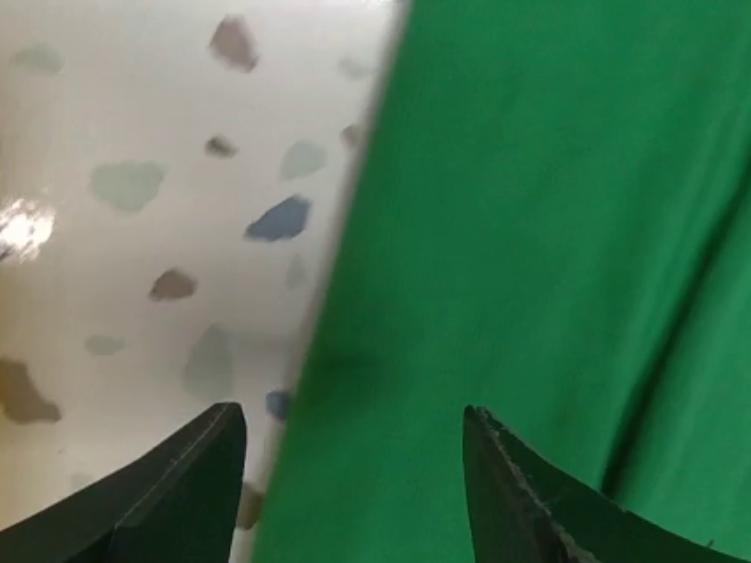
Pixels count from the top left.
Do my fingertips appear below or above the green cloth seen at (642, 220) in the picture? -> Below.
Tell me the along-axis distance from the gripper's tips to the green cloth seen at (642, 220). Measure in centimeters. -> About 6.1 cm.
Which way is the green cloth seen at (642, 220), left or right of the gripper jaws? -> Right.
